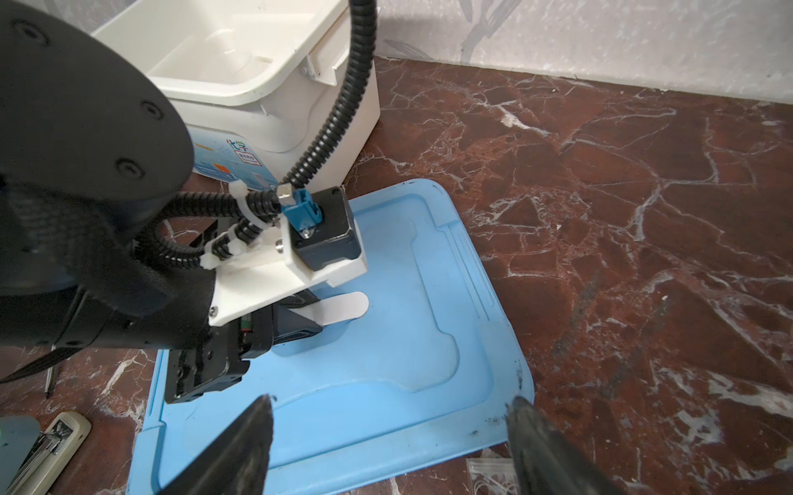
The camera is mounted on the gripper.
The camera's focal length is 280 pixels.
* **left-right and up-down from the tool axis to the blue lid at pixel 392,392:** right: 0.8 cm and down: 12.5 cm
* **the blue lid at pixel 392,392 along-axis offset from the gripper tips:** 10.2 cm
